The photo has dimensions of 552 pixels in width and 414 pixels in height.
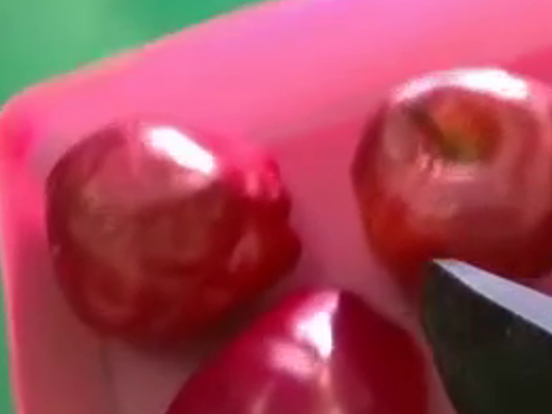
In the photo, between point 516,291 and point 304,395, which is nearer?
point 516,291

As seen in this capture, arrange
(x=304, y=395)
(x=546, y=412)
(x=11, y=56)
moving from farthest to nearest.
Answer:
(x=11, y=56) > (x=304, y=395) > (x=546, y=412)

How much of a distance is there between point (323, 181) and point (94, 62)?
133 millimetres

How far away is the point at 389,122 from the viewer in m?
0.209

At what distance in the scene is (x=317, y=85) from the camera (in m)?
0.277

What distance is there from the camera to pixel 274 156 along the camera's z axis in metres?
0.290

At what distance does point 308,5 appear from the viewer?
25.1cm

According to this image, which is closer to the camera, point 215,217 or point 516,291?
point 516,291

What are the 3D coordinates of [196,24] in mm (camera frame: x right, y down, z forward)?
(-40, -89, 335)

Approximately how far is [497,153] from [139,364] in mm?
145

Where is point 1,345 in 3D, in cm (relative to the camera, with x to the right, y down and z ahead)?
(-11.4, 5.8, 27.3)

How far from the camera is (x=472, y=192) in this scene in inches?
7.87

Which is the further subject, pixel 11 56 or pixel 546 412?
pixel 11 56

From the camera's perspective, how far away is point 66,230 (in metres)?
0.216

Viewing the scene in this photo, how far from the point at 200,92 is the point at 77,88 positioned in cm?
4.7

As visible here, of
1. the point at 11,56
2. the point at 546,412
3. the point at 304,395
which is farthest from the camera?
the point at 11,56

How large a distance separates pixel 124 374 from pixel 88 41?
0.570 ft

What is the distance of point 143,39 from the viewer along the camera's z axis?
336 mm

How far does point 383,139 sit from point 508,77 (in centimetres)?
4.1

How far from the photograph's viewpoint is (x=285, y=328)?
0.680ft

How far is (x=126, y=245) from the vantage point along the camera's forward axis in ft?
0.686

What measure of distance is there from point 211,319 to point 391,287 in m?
0.072

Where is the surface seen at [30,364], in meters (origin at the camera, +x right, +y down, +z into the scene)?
(-0.076, 0.049, 0.207)
